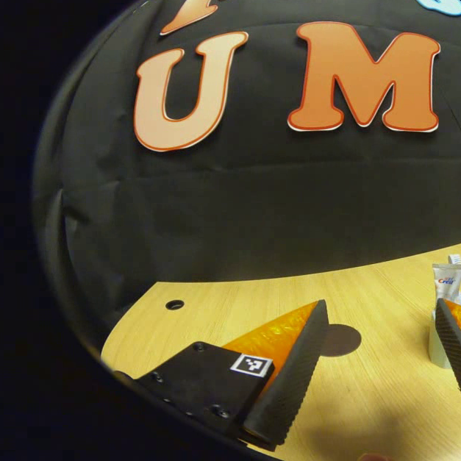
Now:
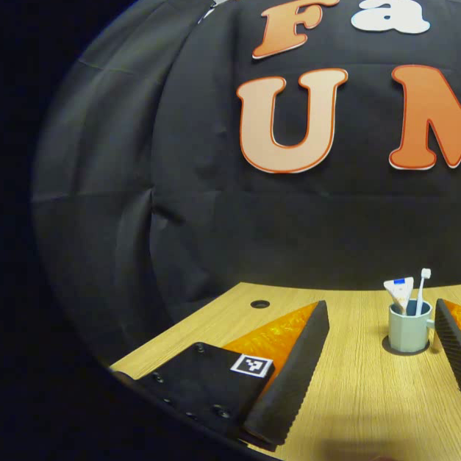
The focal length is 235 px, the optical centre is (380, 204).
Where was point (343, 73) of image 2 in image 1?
[243, 35]
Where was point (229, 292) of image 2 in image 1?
[146, 295]
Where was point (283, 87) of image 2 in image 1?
[180, 58]
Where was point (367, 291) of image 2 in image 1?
[285, 278]
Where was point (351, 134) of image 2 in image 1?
[247, 98]
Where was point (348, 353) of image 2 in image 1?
hidden
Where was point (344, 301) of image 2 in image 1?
[261, 292]
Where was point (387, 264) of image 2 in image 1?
[300, 244]
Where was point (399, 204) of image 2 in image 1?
[303, 173]
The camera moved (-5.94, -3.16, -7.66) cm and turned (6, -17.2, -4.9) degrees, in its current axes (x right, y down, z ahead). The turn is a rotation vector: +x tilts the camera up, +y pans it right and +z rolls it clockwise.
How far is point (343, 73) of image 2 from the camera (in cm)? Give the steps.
Match in image 1: (243, 35)
Lens distortion: too large to triangulate
Depth by eye ≈ 52.1 cm
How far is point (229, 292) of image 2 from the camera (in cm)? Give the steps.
Match in image 1: (146, 295)
Lens distortion: too large to triangulate
Depth by eye ≈ 55.0 cm
